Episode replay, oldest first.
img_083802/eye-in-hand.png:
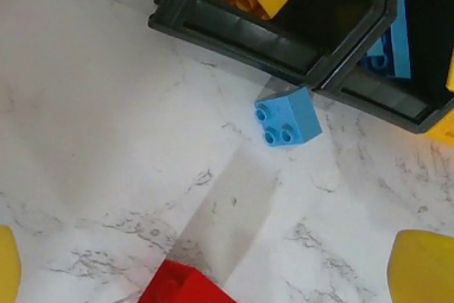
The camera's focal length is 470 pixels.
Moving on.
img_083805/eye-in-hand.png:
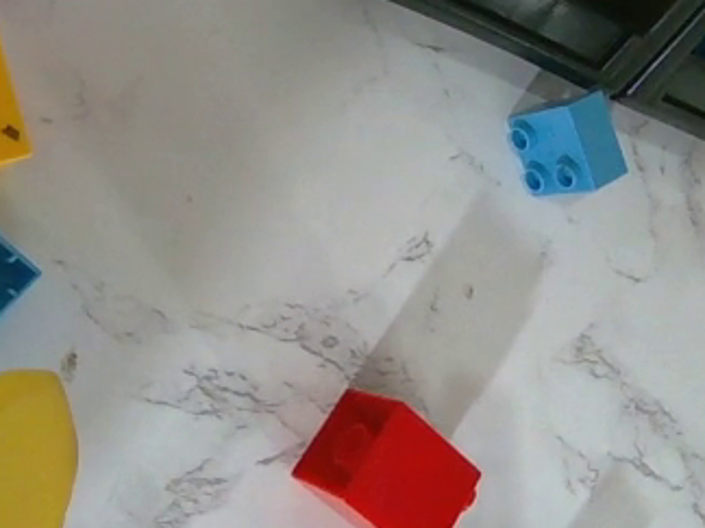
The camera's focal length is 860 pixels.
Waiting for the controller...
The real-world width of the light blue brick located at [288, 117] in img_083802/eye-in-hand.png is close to 0.04 meters.
